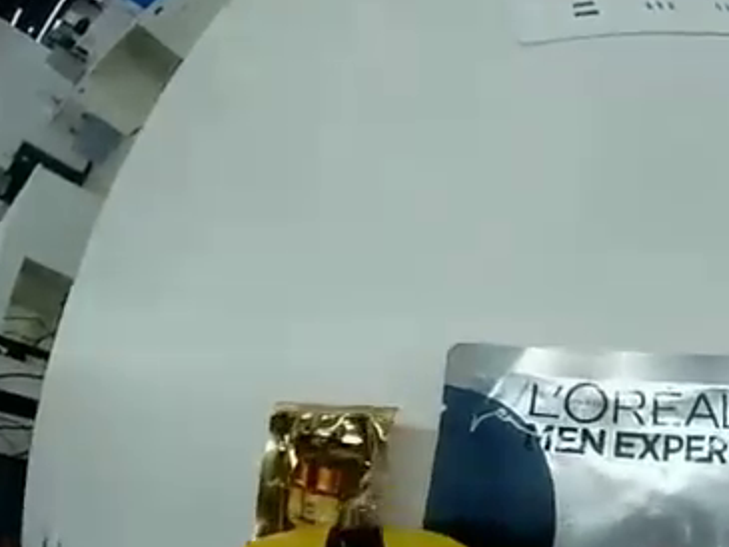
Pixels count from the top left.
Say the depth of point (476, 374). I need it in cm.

Approximately 12.3 cm.

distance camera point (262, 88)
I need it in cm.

The camera is 30.3 cm from point (262, 88).

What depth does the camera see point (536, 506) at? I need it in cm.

Point (536, 506) sits about 9.4 cm away.

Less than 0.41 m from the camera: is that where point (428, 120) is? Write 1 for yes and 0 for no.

1

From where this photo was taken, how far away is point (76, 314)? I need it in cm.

That's 33.3 cm.

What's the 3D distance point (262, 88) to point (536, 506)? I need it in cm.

My estimate is 32.0 cm.

